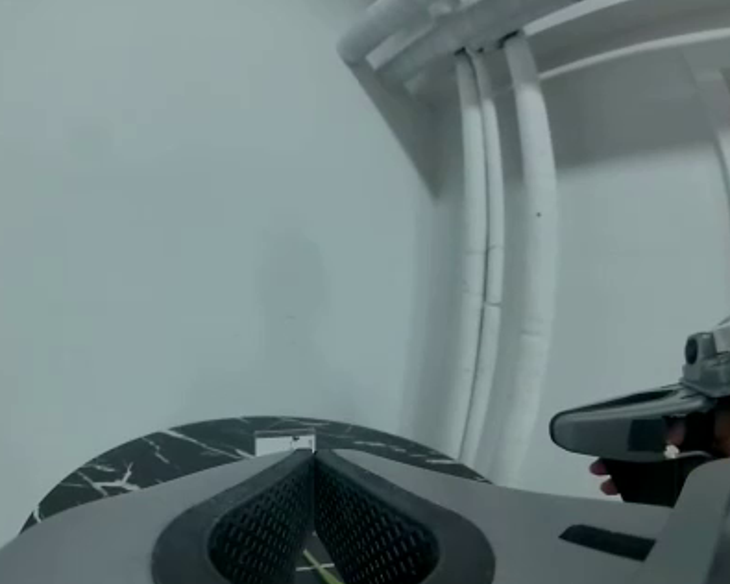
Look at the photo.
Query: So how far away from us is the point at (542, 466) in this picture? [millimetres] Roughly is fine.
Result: 663 millimetres.
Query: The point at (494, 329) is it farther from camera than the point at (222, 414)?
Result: Yes.
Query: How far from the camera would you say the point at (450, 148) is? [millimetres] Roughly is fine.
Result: 1136 millimetres.
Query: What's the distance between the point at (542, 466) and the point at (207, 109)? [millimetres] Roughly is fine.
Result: 1337 millimetres.
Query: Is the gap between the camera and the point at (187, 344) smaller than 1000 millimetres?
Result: Yes.
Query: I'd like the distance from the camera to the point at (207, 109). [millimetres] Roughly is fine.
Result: 608 millimetres.
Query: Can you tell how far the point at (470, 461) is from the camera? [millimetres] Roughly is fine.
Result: 739 millimetres.
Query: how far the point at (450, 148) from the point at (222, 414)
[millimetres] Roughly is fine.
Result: 1288 millimetres.
